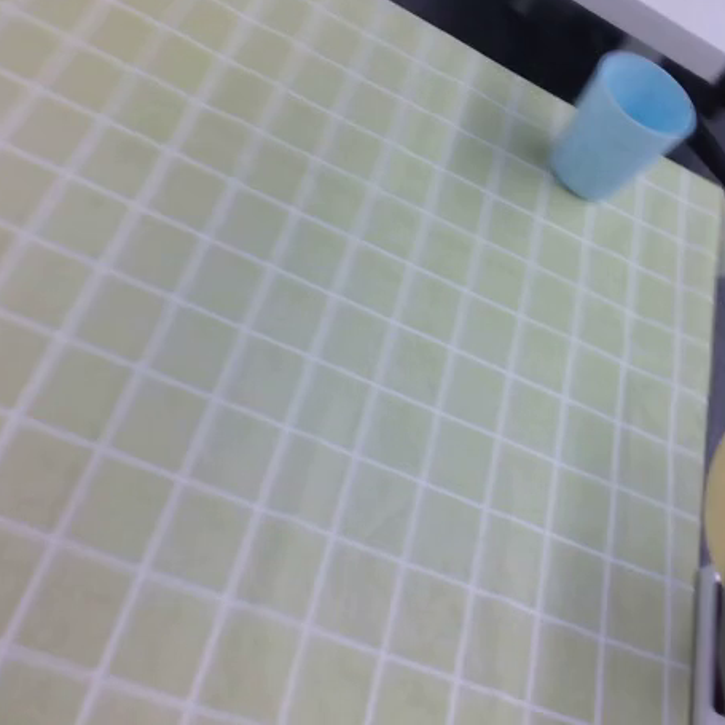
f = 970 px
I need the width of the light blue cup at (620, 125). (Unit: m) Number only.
0.077
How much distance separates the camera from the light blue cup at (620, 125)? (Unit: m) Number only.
0.717
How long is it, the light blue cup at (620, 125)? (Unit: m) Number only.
0.116
